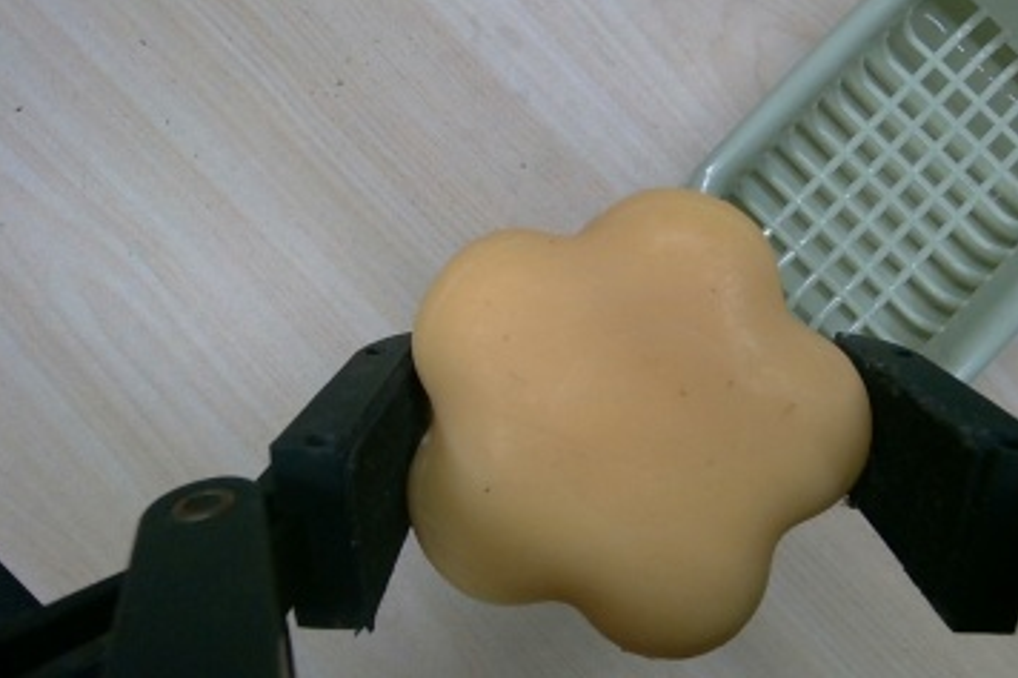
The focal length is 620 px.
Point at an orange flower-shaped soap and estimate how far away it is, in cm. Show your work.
Pixel: (647, 436)
Endpoints: (476, 597), (759, 234)
Size in pixels = √((759 − 476)² + (597 − 234)²) = 460 px
Physical size ≈ 5.9 cm
Depth = focal length × physical size ÷ size in pixels = 620 × 5.9 ÷ 460 = 8.0 cm
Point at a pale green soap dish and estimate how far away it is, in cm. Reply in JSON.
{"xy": [956, 144], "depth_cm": 17.6}
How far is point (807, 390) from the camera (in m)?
0.077
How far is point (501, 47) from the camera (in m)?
0.183
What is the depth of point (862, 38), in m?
0.161
